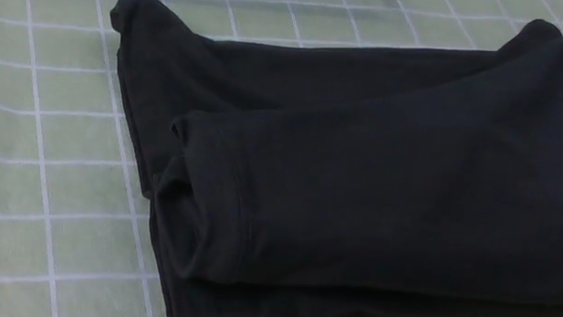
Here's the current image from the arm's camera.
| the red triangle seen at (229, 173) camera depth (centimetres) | can't see any red triangle |
| folded shirt position in the image | (405, 179) |
| the point at (162, 32) depth from viewpoint (centimetres) | 51.8 |
